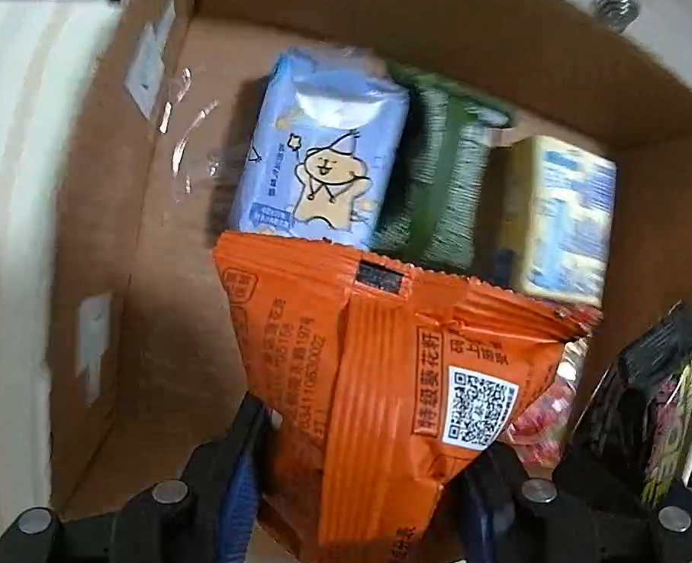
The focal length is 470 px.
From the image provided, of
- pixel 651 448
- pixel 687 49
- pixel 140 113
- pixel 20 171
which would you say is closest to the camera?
pixel 651 448

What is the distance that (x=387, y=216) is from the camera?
0.228 metres

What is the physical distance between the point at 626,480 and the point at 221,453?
0.445 ft

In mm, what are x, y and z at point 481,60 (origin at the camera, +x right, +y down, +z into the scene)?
(74, -120, 231)

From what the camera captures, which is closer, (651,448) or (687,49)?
(651,448)

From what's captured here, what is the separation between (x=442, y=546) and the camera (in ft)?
0.298

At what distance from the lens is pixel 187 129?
221 millimetres

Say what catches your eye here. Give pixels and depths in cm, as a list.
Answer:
- open cardboard box (103,250): 17.1 cm
- orange packet (386,410): 8.2 cm
- blue pack (321,148): 20.8 cm
- green pack (443,165): 21.2 cm
- yellow-and-blue pack (563,219): 23.2 cm

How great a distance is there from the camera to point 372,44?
234 mm

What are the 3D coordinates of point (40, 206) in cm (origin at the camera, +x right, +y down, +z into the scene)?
(-16.1, -3.9, 20.8)

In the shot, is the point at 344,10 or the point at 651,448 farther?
the point at 344,10

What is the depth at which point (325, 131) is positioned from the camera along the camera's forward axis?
0.680 feet

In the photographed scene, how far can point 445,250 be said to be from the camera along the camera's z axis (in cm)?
23.1

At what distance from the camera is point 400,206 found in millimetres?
225

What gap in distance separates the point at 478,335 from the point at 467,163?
5.75 inches

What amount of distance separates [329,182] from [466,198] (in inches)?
2.62

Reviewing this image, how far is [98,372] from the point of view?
184mm

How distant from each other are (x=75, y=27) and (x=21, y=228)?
0.380 ft
